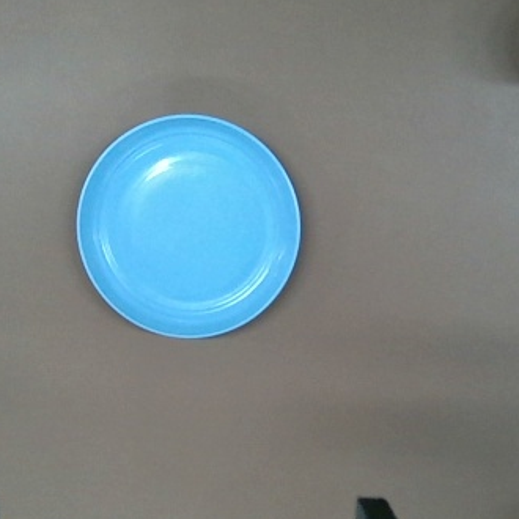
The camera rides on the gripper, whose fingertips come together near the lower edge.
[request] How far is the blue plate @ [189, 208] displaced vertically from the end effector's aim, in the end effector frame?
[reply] 3.5 in up
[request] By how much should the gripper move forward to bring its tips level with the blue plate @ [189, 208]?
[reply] 15.9 in
